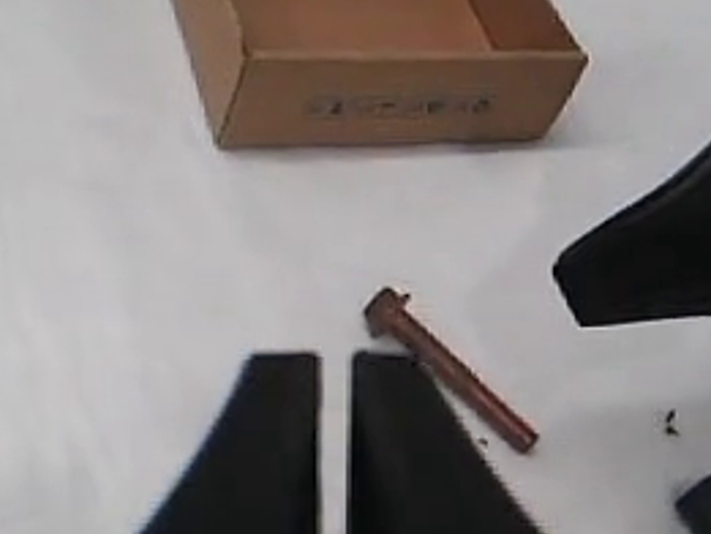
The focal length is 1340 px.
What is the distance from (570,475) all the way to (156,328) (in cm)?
14.9

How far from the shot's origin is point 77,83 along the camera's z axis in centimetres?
51.3

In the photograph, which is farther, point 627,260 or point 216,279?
point 216,279

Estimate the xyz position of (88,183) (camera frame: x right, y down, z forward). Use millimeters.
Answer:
(-97, -30, 486)

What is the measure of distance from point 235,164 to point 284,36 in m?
0.073

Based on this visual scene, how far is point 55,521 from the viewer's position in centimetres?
41.0

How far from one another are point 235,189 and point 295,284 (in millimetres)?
46

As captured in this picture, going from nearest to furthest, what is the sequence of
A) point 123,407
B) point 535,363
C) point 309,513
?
point 309,513 → point 123,407 → point 535,363

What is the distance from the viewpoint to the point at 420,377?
0.110 metres

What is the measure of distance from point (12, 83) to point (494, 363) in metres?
0.208

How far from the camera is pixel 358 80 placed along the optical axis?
0.507 metres

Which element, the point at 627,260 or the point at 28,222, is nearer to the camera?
the point at 627,260

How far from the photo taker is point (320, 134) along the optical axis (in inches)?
20.65

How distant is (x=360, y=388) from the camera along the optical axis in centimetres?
11.0

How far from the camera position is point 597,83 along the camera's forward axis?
601 millimetres

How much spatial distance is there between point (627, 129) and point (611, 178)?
3.4 centimetres

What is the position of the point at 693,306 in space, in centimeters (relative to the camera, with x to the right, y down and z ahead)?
(9.1, 1.0, 37.0)

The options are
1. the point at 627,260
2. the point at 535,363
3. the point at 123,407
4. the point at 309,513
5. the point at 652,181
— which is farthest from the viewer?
the point at 652,181

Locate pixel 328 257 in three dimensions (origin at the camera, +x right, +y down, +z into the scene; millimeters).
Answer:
(-10, -4, 498)

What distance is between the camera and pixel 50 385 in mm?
434

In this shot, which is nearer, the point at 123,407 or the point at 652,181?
the point at 123,407

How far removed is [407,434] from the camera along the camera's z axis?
10.1 centimetres

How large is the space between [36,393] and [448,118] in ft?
0.659
